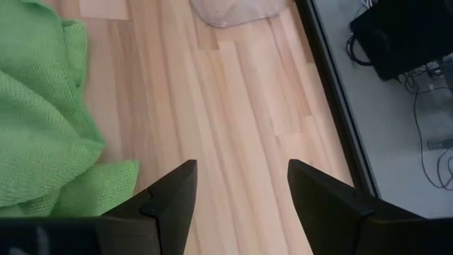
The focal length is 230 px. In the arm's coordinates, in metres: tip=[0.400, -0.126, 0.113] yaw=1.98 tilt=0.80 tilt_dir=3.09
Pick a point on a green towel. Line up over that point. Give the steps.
Green towel: pixel (42, 121)
Spot straight below the gripper: (182, 187)
Gap right in the picture ~ -0.106 m
Gap up in the picture ~ 0.034 m
Picture right, in the arm's axes = (cos(yaw), sin(yaw)) = (cos(1.98), sin(1.98)) = (-0.398, 0.917)
Picture up, in the arm's axes = (-sin(yaw), cos(yaw)) = (-0.917, -0.398)
Move = gap right * picture right + gap up * picture up = -0.106 * (-0.398, 0.917) + 0.034 * (-0.917, -0.398) = (0.011, -0.111) m
Target = tip + move = (0.400, -0.126) + (0.011, -0.111) = (0.411, -0.237) m
Distance to move = sqrt(0.011**2 + (-0.111)**2) = 0.112 m
Lined up before moving (within 0.02 m)? 0.112 >= 0.02, so no
